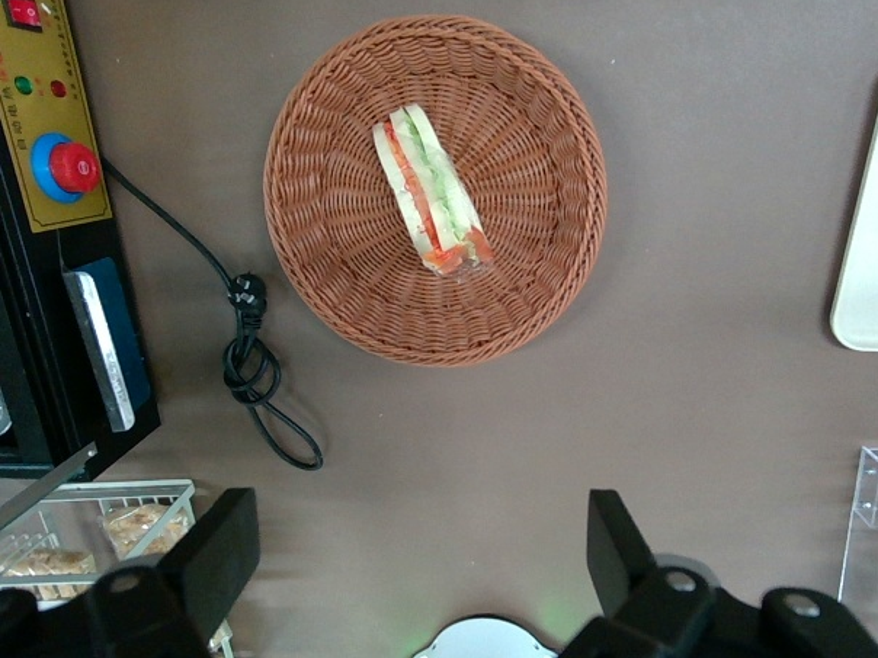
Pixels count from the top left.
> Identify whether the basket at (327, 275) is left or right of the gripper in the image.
left
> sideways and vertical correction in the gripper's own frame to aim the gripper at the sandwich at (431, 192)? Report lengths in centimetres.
1.6 to the left / 10.3 up
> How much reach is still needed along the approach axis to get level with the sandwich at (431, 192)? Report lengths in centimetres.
29.5
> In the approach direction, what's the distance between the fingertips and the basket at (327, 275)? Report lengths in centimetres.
37.4
